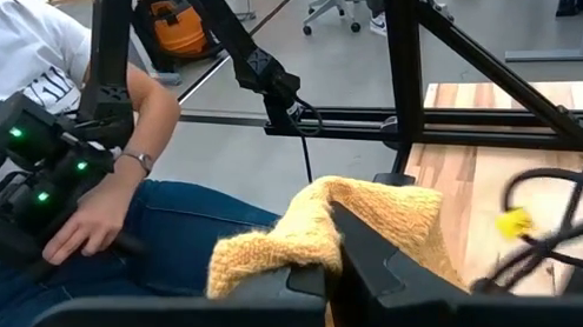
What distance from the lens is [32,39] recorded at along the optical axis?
1.776 ft

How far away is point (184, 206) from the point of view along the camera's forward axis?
0.68 metres

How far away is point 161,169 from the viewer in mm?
2123

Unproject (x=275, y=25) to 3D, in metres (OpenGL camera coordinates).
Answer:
(-0.150, 1.263, -3.455)

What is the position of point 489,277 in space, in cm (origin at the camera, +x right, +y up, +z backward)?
(22.2, -12.7, -42.7)

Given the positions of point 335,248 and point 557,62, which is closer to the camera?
point 335,248

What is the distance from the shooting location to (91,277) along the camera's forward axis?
57.7 centimetres

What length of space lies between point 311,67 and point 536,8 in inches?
60.71

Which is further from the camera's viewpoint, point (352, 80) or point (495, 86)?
point (352, 80)

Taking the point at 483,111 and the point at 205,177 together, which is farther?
the point at 205,177

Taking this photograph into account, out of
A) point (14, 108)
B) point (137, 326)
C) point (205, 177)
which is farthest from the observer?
point (205, 177)

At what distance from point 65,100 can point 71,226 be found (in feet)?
0.70

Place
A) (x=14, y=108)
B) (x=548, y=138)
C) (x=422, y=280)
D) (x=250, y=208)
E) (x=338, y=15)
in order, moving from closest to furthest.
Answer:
1. (x=422, y=280)
2. (x=14, y=108)
3. (x=548, y=138)
4. (x=250, y=208)
5. (x=338, y=15)

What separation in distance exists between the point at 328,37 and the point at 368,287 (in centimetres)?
304.7

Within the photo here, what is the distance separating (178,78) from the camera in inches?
117.42

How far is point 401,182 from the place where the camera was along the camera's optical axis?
1.872 ft

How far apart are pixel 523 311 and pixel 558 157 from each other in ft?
2.02

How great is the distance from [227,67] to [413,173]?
2657mm

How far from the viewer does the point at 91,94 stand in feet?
1.66

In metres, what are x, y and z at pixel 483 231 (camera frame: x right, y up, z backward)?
(0.240, -0.085, -0.476)

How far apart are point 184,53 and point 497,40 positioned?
89.76 inches

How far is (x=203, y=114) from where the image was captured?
2.49m

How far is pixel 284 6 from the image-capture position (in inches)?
147.65
